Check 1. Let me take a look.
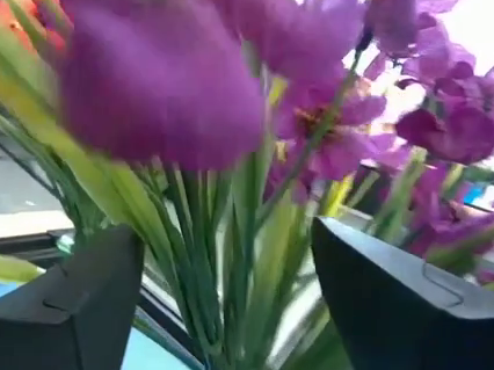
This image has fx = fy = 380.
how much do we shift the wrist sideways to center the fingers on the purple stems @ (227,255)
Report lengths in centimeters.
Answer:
0.3 cm to the left
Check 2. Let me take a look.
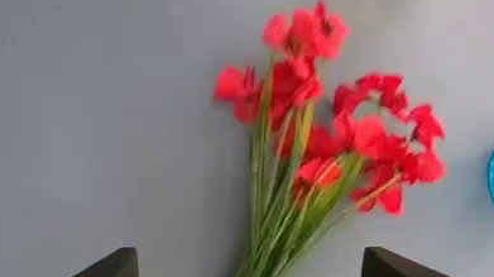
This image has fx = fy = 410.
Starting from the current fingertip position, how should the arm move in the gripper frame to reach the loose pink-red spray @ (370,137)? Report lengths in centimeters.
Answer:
6.9 cm to the right; 1.0 cm up; 12.0 cm forward
